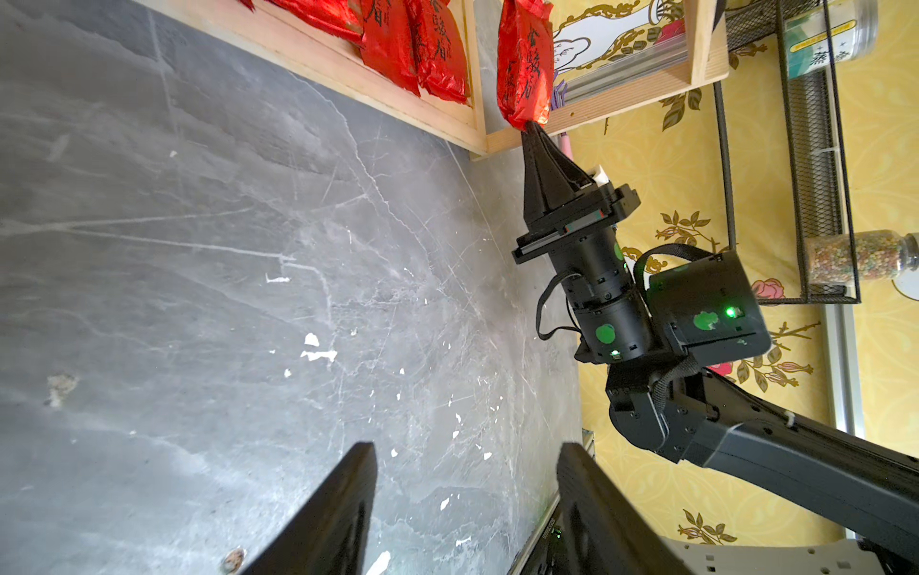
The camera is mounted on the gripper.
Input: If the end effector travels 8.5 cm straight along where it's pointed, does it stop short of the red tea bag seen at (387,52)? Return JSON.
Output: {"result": true}
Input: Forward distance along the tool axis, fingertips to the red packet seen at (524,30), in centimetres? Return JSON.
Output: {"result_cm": 24.2}
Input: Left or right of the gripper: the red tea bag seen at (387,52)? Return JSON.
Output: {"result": "left"}
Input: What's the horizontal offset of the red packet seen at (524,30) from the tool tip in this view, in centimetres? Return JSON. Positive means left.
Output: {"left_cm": -4.9}
